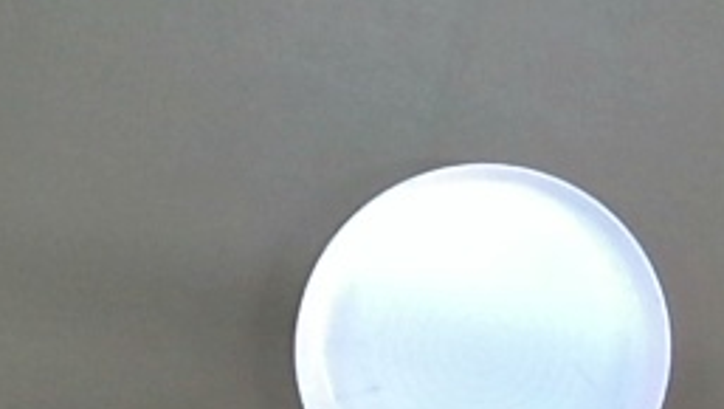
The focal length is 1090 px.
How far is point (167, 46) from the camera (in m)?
0.541
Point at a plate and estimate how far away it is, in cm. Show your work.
Pixel: (483, 348)
Edges: (297, 349), (669, 349)
Apparent span = 669 - 297 = 372 px
True span ≈ 18.3 cm
Depth = focal length · true span / apparent span = 1090 · 18.3 / 372 = 53.6 cm
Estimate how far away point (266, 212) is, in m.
0.547
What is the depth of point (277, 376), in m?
0.553
